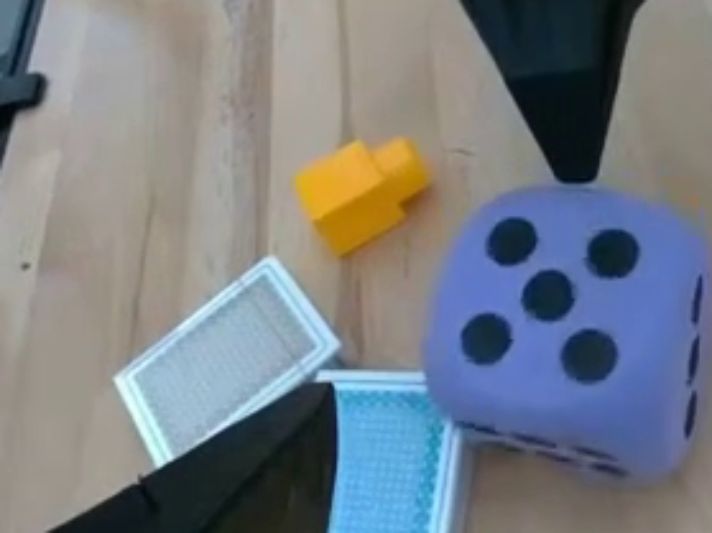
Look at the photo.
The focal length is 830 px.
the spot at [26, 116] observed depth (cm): 55.2
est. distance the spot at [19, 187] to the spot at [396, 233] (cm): 25.5
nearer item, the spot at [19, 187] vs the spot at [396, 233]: spot at [396, 233]
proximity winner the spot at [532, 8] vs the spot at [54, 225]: spot at [532, 8]
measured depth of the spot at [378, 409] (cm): 32.0
